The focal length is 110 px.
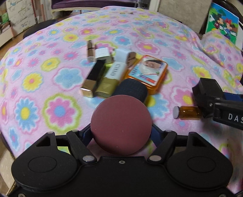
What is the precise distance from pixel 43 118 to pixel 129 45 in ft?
0.86

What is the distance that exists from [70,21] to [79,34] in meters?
0.24

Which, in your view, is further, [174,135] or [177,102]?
[177,102]

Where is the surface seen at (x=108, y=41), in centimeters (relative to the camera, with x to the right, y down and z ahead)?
(-3.8, -15.4, 27.7)

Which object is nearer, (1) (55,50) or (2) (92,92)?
(2) (92,92)

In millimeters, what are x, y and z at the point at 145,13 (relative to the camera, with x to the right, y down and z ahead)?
(133, -511, 521)

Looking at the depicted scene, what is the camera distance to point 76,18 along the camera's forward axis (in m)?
0.47

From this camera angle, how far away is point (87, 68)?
0.23 meters

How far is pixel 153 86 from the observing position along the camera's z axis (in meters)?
0.18

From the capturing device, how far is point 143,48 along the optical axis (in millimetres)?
278

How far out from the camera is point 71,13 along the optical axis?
65.69 inches

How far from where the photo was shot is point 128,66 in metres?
0.23

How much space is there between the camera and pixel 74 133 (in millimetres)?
92

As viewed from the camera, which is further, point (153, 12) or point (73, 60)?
point (153, 12)

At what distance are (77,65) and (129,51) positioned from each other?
117 mm

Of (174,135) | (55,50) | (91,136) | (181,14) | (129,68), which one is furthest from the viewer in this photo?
(181,14)

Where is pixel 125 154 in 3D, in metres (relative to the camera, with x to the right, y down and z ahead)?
(0.003, 0.064, 0.119)

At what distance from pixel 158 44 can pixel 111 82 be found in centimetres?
21.2

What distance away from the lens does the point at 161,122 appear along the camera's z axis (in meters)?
0.17

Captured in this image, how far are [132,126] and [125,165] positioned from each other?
0.220 ft

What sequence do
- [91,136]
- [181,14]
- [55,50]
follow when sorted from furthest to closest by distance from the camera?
1. [181,14]
2. [55,50]
3. [91,136]

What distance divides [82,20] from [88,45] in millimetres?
371

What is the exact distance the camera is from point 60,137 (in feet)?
0.29
